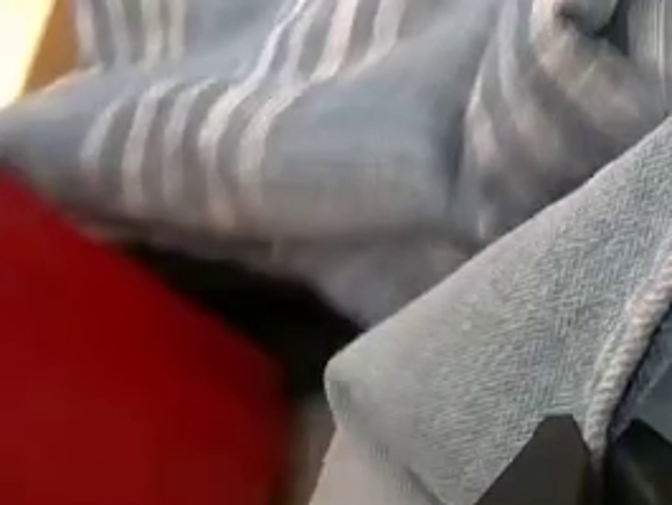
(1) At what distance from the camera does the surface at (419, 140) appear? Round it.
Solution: 20 cm
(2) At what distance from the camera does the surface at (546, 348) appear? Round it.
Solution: 12 cm
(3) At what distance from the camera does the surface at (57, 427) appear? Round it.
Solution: 22 cm
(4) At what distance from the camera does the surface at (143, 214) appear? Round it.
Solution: 27 cm
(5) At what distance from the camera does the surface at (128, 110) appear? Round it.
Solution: 28 cm
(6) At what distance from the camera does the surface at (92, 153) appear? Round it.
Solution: 28 cm
